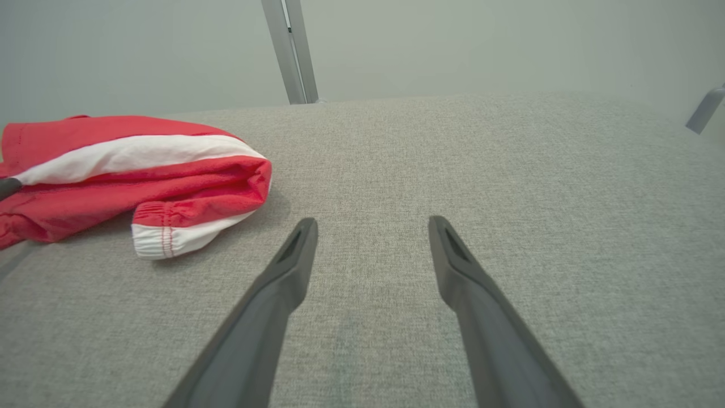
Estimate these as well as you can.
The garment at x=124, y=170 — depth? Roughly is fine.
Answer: 18 centimeters
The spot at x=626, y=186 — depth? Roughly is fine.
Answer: 19 centimeters
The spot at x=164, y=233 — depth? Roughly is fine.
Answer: 15 centimeters
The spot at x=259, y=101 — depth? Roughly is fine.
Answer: 68 centimeters
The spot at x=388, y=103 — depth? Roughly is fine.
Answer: 34 centimeters
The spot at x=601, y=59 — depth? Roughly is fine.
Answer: 57 centimeters
